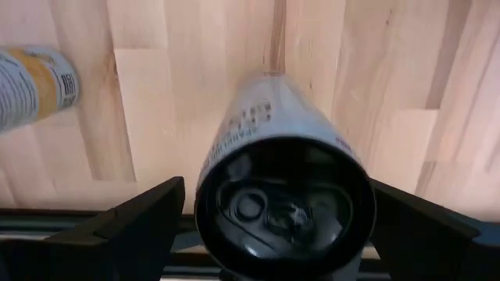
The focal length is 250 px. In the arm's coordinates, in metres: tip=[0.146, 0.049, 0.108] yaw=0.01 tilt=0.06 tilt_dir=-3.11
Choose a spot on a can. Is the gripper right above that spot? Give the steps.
Can: at (39, 80)
Where the gripper would land: (274, 185)
Offset right in the image: about -0.164 m
Offset up in the image: about 0.034 m
Image right, in the arm's axes = (cos(yaw), sin(yaw)) = (cos(0.01), sin(0.01)) = (1.000, 0.010)
Image up, in the arm's axes = (-sin(yaw), cos(yaw)) = (-0.010, 1.000)
Move = offset right * image right + offset up * image up = -0.164 * (1.000, 0.010) + 0.034 * (-0.010, 1.000) = (-0.164, 0.032) m
Target = tip + move = (0.146, 0.049) + (-0.164, 0.032) = (-0.018, 0.081) m
Length of the move = sqrt((-0.164)^2 + 0.032^2) = 0.167 m
Lined up (within 0.02 m)? 0.167 >= 0.02, so no
